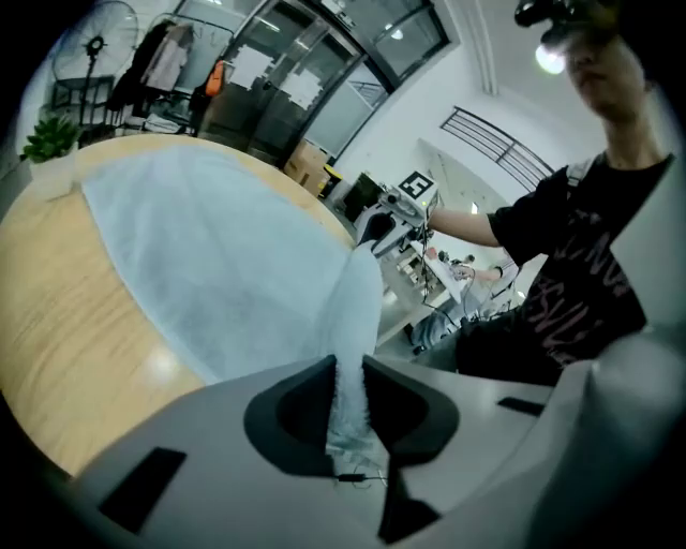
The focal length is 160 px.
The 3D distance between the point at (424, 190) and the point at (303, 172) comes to 7.9 feet.
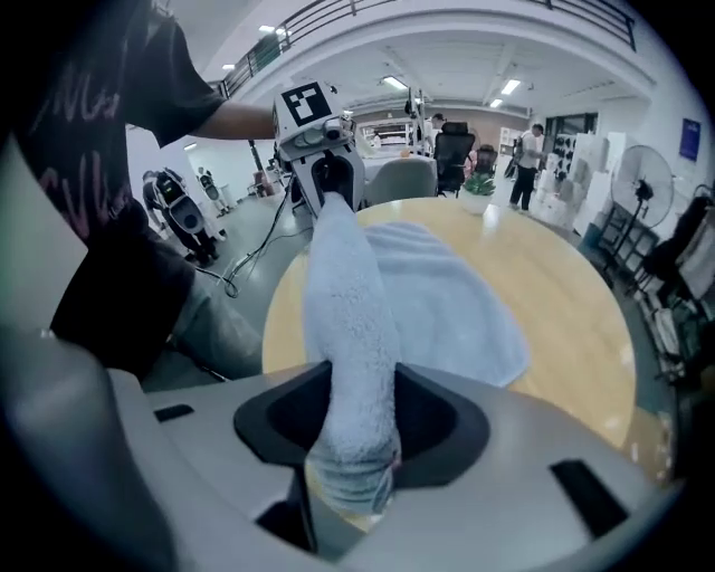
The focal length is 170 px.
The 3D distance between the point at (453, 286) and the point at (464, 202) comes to 0.9 feet.
